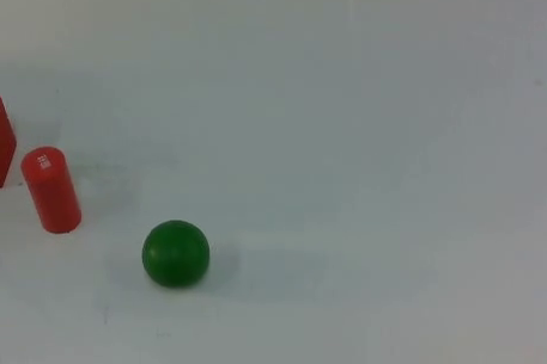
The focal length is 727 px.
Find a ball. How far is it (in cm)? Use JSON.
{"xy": [174, 254], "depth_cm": 45.3}
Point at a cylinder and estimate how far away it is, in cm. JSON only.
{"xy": [52, 190], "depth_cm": 47.8}
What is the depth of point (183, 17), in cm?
67.1
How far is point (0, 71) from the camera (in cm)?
63.4
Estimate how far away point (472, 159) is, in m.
0.53
